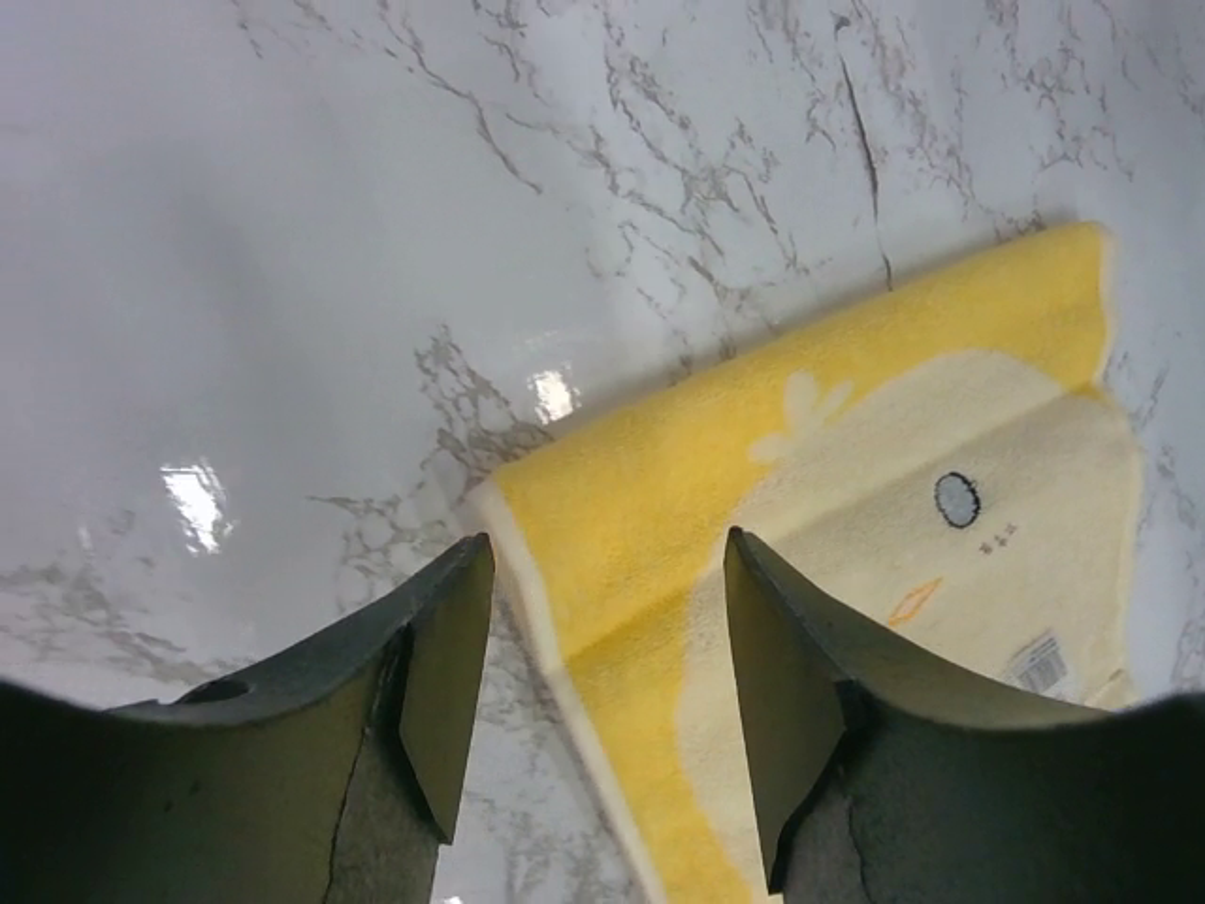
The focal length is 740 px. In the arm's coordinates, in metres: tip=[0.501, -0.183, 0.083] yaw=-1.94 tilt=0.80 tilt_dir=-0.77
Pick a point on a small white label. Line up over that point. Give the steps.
Small white label: at (1038, 660)
Where the gripper would land: (533, 496)
Gap right in the picture ≈ 0.231 m
Gap up in the picture ≈ -0.097 m
Picture right, in the arm's axes = (cos(yaw), sin(yaw)) = (cos(-1.94), sin(-1.94)) = (-0.361, -0.933)
Picture up, in the arm's axes = (-sin(yaw), cos(yaw)) = (0.933, -0.361)
Move = gap right · picture right + gap up · picture up = 0.231 · (-0.361, -0.933) + (-0.097) · (0.933, -0.361) = (-0.174, -0.181) m
Goal = tip + move = (0.501, -0.183) + (-0.174, -0.181) = (0.327, -0.364) m
Length of the move = √((-0.174)² + (-0.181)²) = 0.251 m
Lined up before moving (within 0.02 m)? 0.251 ≥ 0.02, so no
